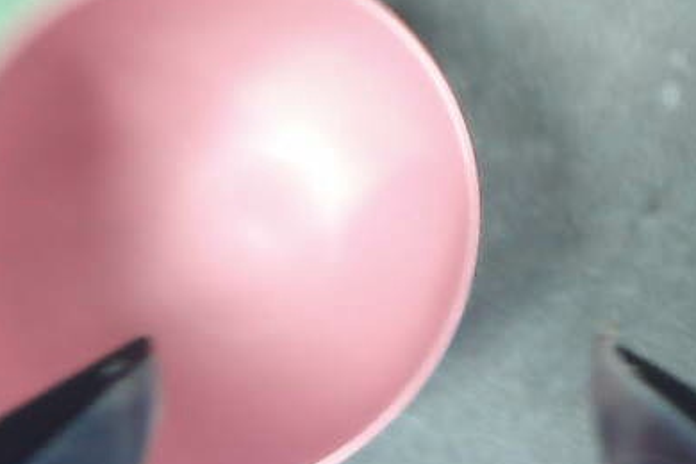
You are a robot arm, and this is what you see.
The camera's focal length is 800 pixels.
If the camera had to face the red bowl at <200, 216> squarely, which way would it rotate, left or right?
left
If you stood opposite the camera facing the lens, which side is the red bowl at <200, 216> on, left or right?
right
